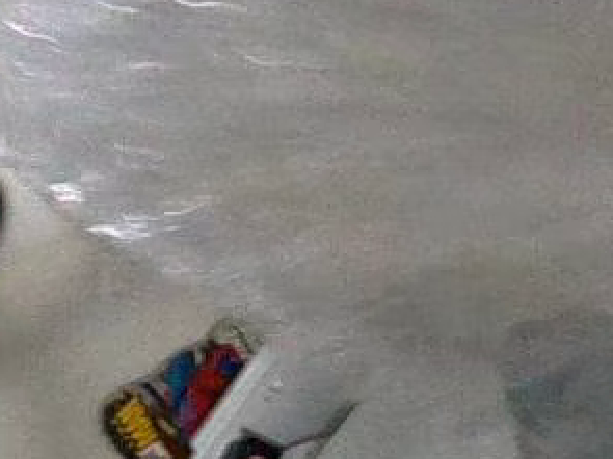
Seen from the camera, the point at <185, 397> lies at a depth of 66.8 cm.
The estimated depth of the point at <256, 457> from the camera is 64.2 cm.
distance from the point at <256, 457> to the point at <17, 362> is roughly 19.8 cm
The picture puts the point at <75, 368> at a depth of 63.2 cm.
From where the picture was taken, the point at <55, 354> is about 62.5 cm away.
